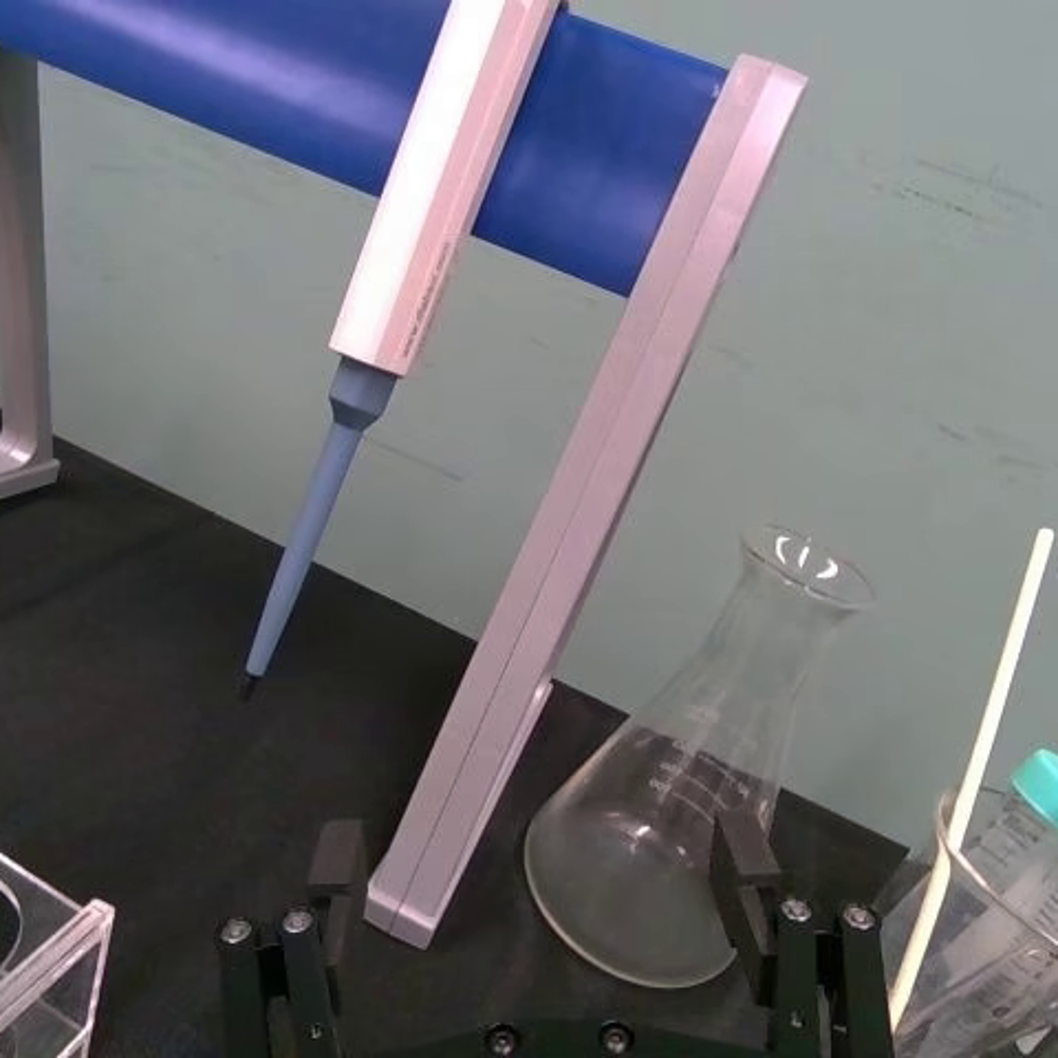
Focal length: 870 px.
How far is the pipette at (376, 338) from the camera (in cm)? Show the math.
Actual size: about 2.3 cm
Opposite edges: (337, 323), (416, 354)
Size in the image = sqrt((416 - 337)^2 + (354 - 323)^2) = 85 px
Distance = focal length * actual size / size in the image = 870 * 2.3 / 85 = 23.5 cm
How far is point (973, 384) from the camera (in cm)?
55.8
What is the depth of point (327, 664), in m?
0.390
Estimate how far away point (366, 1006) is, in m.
0.253
